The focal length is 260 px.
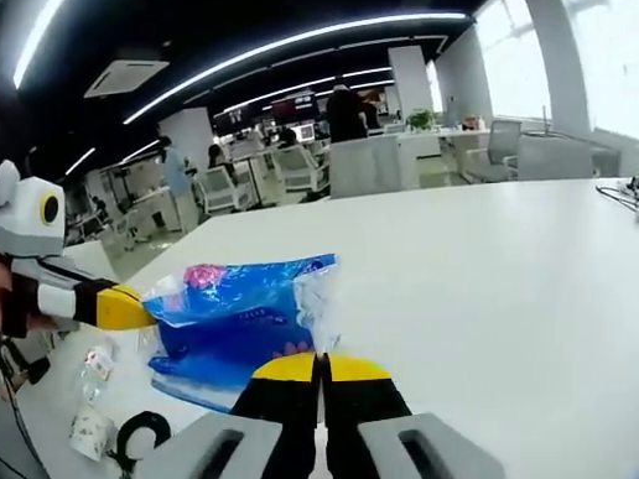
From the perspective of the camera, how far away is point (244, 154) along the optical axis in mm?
3489

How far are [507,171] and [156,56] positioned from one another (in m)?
4.04

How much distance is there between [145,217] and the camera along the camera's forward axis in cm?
418.2

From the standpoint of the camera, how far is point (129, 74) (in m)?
2.08

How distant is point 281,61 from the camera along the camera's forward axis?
14.278 ft

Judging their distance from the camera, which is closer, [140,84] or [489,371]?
[489,371]

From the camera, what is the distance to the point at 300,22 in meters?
2.80

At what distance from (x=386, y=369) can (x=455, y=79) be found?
19.375ft

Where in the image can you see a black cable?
(141, 435)

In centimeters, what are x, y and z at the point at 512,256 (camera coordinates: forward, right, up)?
(42.8, 39.2, -3.7)

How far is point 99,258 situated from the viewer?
157.0 cm

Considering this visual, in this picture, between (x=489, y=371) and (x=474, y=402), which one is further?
(x=489, y=371)

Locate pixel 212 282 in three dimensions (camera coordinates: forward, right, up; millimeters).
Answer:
(184, -80, -33)

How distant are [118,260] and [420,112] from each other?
202.01 inches

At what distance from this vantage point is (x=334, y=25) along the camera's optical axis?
285.1 cm

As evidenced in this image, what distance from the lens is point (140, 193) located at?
4.41 m

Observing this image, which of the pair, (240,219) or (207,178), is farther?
(207,178)

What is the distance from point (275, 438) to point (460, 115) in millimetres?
5965
